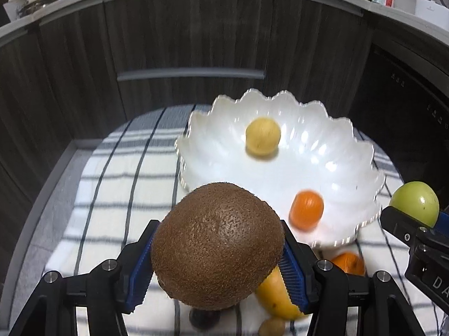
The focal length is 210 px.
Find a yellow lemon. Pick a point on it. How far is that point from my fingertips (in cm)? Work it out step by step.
Where the fingertips would meet: at (216, 224), depth ≈ 13.1 cm
Yellow lemon: at (263, 140), depth ≈ 29.8 cm
Ahead = object depth − fingertip depth = 29.8 − 13.1 = 16.7 cm
Right of the fingertips ≈ 6.6 cm
Down from the fingertips ≈ -7.5 cm
Distance = √(ahead² + right² + down²) = √(16.7² + 6.6² + (-7.5)²) = 19.5 cm
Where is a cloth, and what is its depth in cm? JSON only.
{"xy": [115, 211], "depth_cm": 26.4}
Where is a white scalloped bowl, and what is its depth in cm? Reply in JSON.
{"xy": [216, 145], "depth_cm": 32.6}
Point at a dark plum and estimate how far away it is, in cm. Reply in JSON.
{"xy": [205, 317], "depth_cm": 16.4}
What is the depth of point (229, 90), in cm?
79.7
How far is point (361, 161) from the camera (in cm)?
26.8
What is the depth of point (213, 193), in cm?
9.2
